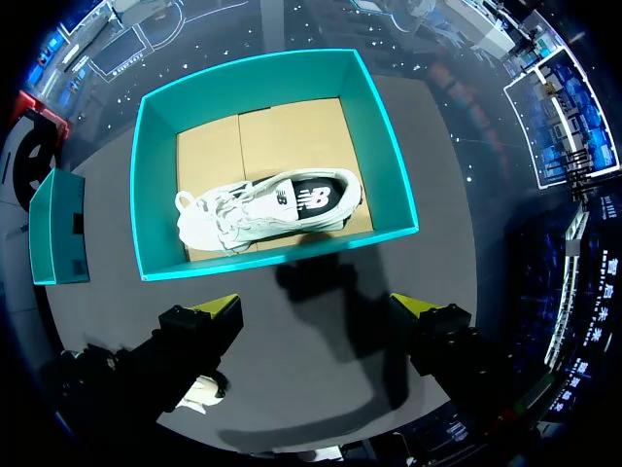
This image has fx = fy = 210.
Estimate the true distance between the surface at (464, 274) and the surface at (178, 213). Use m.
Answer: Just about 0.635 m.
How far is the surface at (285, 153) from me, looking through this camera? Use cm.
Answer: Close to 35.9 cm.
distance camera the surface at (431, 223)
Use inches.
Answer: About 15.2 in.
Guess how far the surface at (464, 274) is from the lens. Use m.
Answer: 0.390 m, roughly.
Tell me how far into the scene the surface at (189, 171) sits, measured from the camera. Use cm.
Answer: Maybe 33.8 cm.
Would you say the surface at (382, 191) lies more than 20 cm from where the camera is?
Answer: Yes
